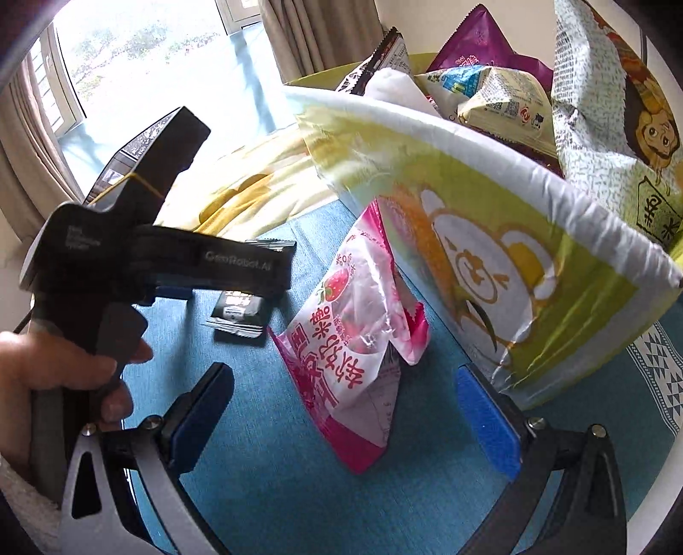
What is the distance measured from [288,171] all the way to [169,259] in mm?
690

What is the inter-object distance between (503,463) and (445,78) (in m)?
0.305

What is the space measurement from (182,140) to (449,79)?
0.252 metres

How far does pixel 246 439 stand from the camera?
144 mm

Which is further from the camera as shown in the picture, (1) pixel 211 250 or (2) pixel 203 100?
(2) pixel 203 100

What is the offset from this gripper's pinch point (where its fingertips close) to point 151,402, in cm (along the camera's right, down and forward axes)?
(-15.8, 5.6, 2.9)

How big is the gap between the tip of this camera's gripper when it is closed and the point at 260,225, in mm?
483

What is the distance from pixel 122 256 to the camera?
6.6 centimetres

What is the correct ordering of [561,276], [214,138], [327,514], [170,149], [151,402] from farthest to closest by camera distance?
[214,138], [151,402], [327,514], [170,149], [561,276]

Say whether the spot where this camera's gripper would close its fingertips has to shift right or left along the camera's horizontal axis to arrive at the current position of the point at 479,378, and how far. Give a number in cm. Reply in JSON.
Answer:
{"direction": "right", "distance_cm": 5.4}

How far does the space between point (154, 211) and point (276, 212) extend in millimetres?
491

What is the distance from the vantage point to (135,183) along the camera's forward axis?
0.070 meters

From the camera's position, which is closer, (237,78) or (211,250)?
(211,250)

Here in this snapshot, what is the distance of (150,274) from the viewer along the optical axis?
0.253 ft

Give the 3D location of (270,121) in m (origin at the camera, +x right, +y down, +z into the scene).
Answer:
(-0.377, -0.893, 1.131)

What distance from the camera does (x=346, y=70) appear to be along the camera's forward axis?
0.651 feet

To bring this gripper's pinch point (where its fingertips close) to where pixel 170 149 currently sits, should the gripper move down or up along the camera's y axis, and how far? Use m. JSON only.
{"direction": "up", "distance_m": 0.096}

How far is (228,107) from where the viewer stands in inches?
38.50

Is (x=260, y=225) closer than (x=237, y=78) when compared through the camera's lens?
Yes

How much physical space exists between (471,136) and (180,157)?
4.51 inches

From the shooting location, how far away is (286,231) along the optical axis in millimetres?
255

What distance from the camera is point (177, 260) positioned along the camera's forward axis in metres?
0.088

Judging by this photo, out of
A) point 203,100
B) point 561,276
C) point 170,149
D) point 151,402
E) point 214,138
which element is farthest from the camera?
point 214,138

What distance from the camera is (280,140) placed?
81.7cm

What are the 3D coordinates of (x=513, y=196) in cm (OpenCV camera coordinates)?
(5.2, -2.9, 6.4)

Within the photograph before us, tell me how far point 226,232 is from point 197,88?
3.187 ft

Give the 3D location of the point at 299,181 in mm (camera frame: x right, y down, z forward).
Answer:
(-108, -275, 615)
